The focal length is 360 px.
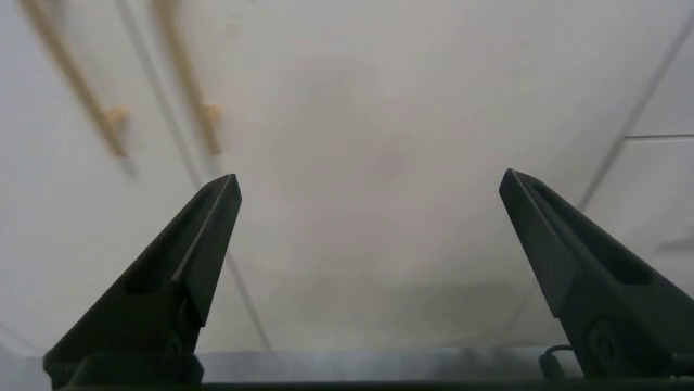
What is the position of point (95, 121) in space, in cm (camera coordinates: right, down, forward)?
(-19.4, -6.1, 27.5)

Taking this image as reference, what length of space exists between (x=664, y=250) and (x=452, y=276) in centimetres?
24.1

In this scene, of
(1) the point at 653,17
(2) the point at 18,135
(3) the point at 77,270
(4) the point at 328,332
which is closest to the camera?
(1) the point at 653,17

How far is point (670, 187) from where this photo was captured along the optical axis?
1.088ft

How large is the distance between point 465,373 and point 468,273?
1.224 ft

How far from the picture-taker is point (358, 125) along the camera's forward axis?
0.923ft

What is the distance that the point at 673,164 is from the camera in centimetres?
31.2

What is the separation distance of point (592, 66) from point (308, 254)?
1.011ft

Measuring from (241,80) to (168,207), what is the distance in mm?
164

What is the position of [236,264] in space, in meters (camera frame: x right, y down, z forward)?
(-0.126, 0.076, 0.415)

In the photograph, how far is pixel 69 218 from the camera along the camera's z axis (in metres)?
0.357

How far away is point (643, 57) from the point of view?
0.244 meters

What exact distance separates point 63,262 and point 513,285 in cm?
55.0

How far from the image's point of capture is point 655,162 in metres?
0.310

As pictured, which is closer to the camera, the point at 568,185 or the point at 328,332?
the point at 568,185

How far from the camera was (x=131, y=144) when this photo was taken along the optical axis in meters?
0.292

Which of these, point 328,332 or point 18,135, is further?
point 328,332

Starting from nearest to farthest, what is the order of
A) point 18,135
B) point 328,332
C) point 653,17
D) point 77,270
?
point 653,17
point 18,135
point 77,270
point 328,332

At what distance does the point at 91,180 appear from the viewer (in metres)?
0.320

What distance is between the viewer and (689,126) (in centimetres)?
28.5

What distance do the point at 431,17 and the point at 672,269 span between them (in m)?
0.456

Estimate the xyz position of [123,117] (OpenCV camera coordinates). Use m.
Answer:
(-0.172, -0.063, 0.274)

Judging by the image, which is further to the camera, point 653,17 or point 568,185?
point 568,185
